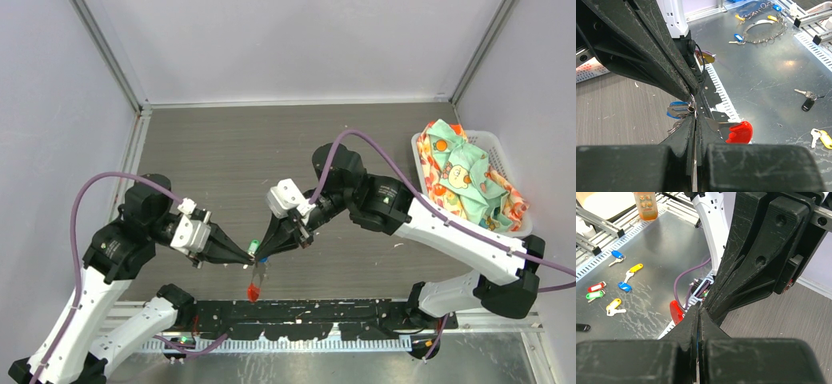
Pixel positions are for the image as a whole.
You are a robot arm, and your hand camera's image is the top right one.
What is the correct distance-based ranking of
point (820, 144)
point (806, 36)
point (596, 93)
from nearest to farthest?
1. point (820, 144)
2. point (596, 93)
3. point (806, 36)

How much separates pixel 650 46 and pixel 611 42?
0.133 ft

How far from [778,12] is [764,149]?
856 millimetres

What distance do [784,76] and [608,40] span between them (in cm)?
55.0

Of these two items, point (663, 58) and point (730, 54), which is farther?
point (730, 54)

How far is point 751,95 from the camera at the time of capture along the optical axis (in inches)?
21.15

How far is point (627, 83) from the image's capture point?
2.026ft

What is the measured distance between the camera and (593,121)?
0.546 m

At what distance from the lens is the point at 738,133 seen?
17.6cm

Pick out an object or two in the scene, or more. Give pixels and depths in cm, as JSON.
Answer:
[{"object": "blue-headed key", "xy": [676, 110], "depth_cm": 15.0}]

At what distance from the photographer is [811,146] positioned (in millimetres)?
436

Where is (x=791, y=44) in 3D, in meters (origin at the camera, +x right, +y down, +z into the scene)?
(0.316, -0.187, 0.639)

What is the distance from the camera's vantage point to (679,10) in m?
0.443

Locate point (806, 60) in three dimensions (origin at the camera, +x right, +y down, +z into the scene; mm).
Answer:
(346, -119, 591)

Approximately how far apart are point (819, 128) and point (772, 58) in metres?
0.271

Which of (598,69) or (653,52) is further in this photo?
(598,69)

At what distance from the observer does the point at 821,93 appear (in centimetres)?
51.8

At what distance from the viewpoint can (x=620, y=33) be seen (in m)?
0.097
